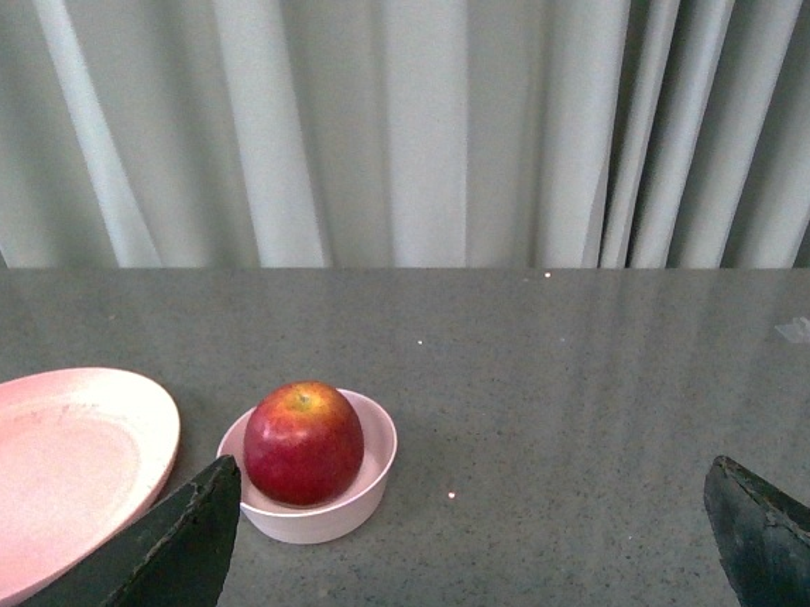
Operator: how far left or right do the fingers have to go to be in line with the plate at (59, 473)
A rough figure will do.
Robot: 28 centimeters left
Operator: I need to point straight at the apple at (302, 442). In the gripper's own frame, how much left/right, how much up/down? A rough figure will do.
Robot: 8 centimeters left, then 15 centimeters down
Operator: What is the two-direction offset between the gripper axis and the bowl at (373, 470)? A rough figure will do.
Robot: 5 centimeters left, then 21 centimeters down
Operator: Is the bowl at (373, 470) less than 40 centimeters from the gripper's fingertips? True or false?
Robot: true
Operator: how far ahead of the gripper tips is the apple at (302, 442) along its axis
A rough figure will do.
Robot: around 19 centimeters
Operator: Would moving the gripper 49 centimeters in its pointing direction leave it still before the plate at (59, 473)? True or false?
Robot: false
